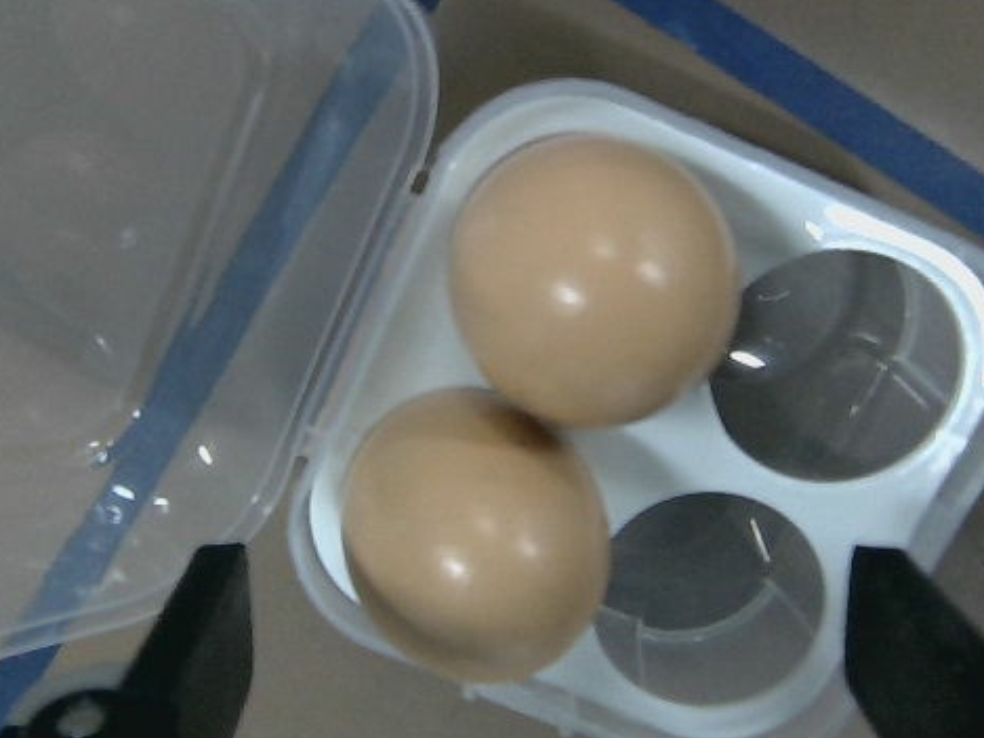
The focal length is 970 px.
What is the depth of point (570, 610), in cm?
14.0
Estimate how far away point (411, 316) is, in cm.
15.8
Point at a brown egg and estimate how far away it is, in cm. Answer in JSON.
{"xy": [474, 528], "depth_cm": 13.7}
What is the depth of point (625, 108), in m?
0.15
